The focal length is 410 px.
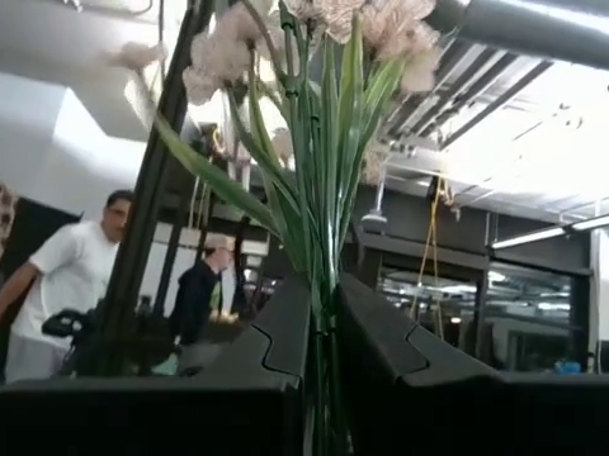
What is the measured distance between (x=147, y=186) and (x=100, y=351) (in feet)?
0.790

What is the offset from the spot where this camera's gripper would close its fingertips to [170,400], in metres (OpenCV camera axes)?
(-0.017, -0.003, -0.076)

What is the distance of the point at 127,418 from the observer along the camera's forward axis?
3.4cm

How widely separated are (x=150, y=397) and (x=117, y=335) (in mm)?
602

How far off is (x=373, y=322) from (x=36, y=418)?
0.182 ft

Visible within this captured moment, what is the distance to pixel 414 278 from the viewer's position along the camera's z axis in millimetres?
4938

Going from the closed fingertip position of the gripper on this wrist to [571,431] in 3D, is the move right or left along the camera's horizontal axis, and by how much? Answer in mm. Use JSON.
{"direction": "right", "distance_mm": 17}

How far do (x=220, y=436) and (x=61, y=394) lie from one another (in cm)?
1.4

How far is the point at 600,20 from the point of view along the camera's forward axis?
1948 millimetres

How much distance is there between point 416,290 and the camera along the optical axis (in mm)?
4907

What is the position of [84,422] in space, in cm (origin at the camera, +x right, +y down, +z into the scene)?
(-1.9, 1.6, 3.4)

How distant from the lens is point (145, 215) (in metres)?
0.587

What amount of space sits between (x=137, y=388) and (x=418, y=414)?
0.117 feet

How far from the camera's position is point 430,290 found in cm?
491.0

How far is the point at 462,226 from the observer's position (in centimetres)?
512.9

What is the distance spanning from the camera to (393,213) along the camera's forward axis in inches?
200.34

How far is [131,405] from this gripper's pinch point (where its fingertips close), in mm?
79

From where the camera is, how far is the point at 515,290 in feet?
16.096

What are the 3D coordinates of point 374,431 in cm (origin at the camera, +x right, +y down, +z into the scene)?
(1.2, 3.4, 7.0)

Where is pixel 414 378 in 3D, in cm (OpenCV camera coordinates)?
(1.5, 2.1, 5.8)
